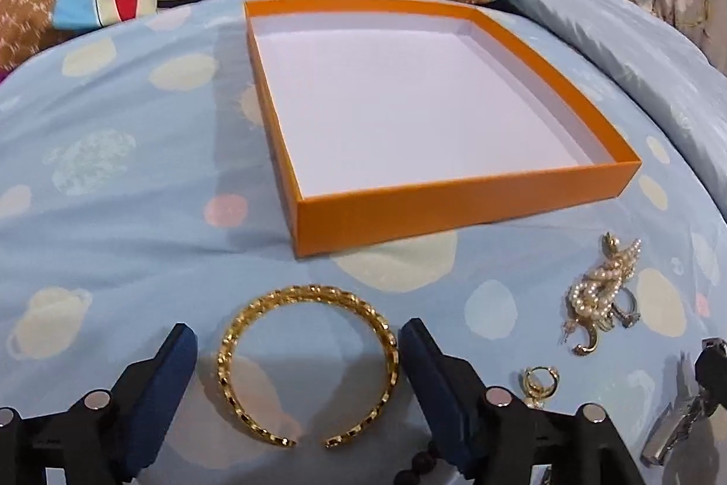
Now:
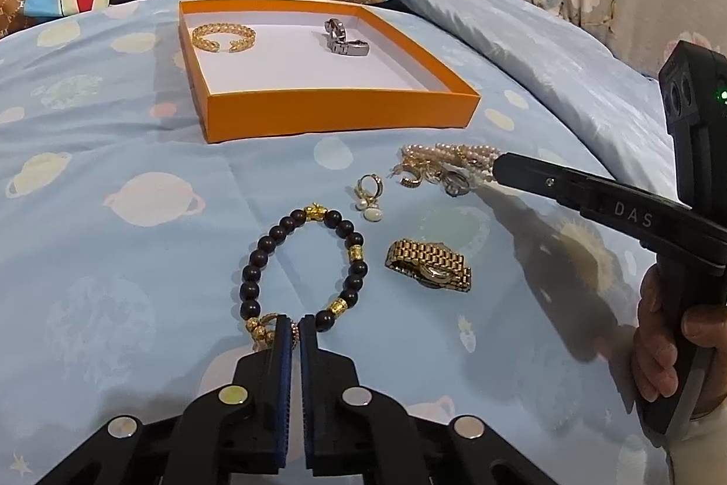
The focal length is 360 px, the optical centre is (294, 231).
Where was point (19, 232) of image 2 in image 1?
hidden
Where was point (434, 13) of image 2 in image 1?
[551, 18]
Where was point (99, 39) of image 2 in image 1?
[137, 67]
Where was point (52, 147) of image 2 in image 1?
[64, 275]
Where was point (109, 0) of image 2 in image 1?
[157, 4]
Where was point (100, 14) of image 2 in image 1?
[142, 26]
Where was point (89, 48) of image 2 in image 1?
[123, 83]
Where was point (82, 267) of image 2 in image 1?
out of view
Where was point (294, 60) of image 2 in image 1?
[414, 103]
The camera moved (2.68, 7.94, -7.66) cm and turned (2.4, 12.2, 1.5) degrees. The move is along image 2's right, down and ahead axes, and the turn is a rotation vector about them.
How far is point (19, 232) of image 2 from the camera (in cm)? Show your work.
Match in image 1: hidden, so can't triangulate
Depth ≈ 14.4 cm
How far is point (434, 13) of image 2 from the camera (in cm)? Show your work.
Match in image 1: (551, 18)
Lens distortion: too large to triangulate
Depth ≈ 46.2 cm
